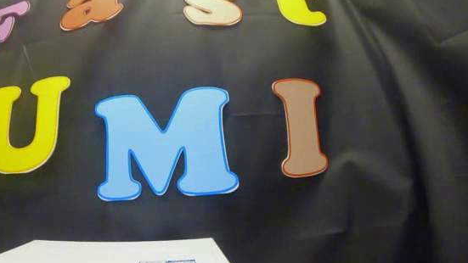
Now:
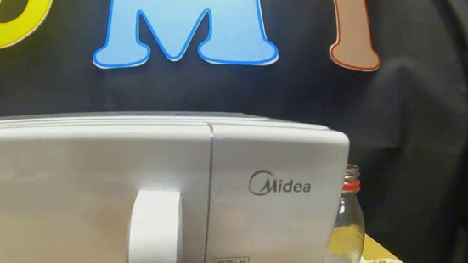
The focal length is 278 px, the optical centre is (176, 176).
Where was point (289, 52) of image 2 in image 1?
[248, 173]
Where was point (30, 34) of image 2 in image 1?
[42, 164]
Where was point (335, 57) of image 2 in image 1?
[286, 171]
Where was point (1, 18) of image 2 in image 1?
[13, 141]
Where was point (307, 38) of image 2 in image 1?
[263, 156]
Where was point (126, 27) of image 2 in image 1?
[121, 165]
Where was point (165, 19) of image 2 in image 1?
[150, 157]
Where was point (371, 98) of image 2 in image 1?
[321, 194]
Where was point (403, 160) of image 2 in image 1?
[352, 240]
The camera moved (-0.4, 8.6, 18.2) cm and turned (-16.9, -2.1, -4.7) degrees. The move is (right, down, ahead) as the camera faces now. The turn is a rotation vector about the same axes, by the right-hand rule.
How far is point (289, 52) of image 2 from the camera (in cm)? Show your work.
Match in image 1: (248, 173)
Lens distortion: too large to triangulate
Estimated depth ≈ 44.0 cm
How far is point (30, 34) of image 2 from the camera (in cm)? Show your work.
Match in image 1: (42, 164)
Lens distortion: too large to triangulate
Estimated depth ≈ 47.0 cm
